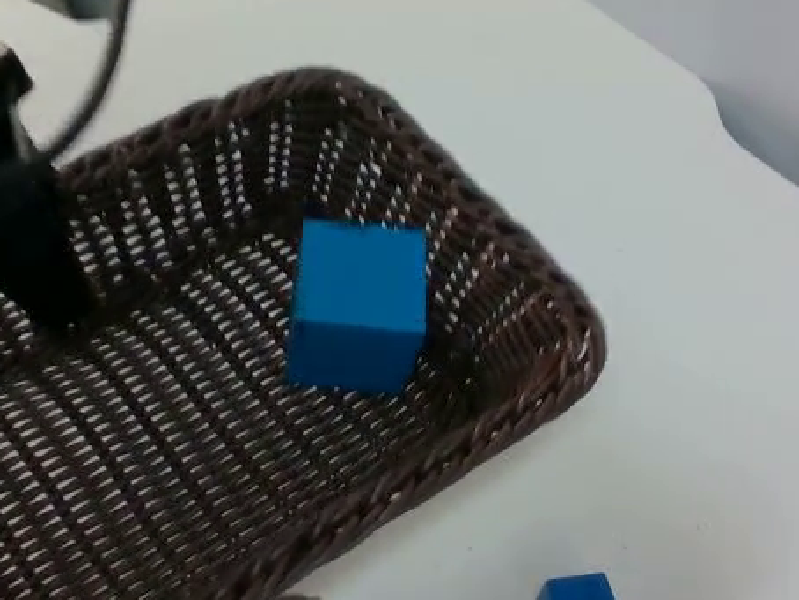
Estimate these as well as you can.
**Question:** Depth estimate for the blue cube at (358, 314), please. Give it in cm.
**Answer:** 46.9 cm

**Question:** Is the blue cube at (358, 314)'s width bigger than 2.9 cm? Answer yes or no.
**Answer:** Yes

